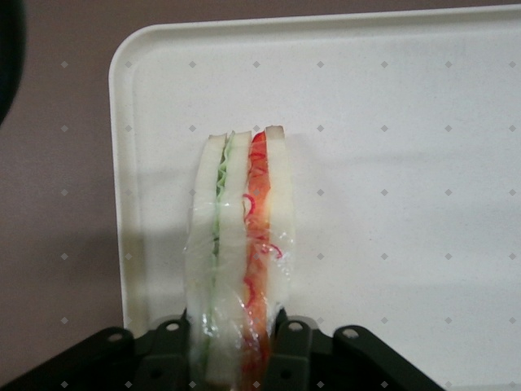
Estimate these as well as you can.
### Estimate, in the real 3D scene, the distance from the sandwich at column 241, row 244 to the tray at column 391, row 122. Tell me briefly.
Around 139mm.

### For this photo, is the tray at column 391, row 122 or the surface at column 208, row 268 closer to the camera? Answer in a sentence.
The surface at column 208, row 268 is the nearer one.

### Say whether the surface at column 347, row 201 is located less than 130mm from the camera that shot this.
no

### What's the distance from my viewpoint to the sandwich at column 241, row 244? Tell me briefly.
About 136mm from the camera.

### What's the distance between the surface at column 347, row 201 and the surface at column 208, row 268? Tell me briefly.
113mm or so.

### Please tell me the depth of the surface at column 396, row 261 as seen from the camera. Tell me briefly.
210mm.

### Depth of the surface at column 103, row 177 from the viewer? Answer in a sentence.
It's about 211mm away.

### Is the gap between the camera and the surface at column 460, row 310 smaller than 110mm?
no

